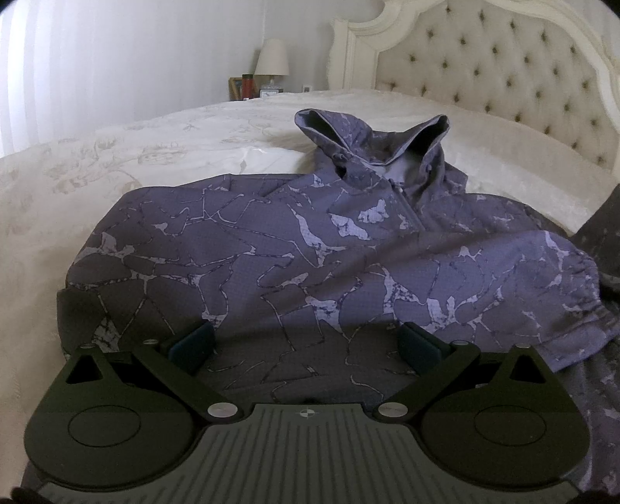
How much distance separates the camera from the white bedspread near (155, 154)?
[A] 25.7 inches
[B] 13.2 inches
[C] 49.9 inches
B
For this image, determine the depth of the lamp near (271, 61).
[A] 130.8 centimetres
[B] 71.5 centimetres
A
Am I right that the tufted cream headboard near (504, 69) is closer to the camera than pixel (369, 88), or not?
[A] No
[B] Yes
B
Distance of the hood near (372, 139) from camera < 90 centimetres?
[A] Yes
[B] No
A
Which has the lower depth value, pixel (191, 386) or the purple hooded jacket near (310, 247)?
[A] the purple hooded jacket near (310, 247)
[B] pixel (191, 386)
B
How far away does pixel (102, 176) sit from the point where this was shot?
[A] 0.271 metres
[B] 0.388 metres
A
